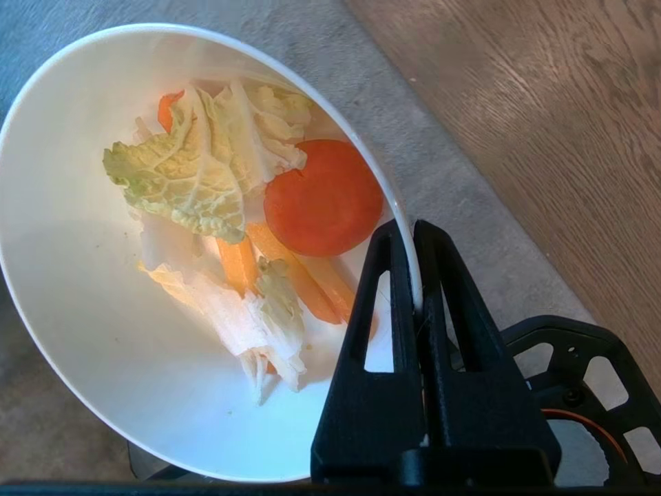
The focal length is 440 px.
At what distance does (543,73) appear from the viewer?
65.7 cm

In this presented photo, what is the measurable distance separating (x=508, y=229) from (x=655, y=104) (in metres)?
0.297

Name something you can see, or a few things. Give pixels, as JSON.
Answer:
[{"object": "dish", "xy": [70, 290]}]

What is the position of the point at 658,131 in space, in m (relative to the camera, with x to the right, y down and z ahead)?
(0.525, -0.188, 0.652)

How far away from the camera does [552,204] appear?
70.8cm

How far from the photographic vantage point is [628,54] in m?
0.630

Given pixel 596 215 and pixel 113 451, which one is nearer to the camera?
pixel 596 215

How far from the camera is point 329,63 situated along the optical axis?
0.698 meters

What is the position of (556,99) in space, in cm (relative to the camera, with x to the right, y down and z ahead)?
(35.8, -23.5, 66.4)

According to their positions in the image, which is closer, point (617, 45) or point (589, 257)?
point (617, 45)

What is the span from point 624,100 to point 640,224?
0.682 ft

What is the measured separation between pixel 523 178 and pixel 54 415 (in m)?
1.042

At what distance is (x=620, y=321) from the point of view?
745 millimetres

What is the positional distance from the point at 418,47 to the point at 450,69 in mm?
60

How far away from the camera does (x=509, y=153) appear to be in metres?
0.697

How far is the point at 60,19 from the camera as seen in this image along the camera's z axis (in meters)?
0.742

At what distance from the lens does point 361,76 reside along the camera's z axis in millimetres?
696

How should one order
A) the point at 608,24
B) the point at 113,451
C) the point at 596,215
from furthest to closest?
the point at 113,451, the point at 596,215, the point at 608,24
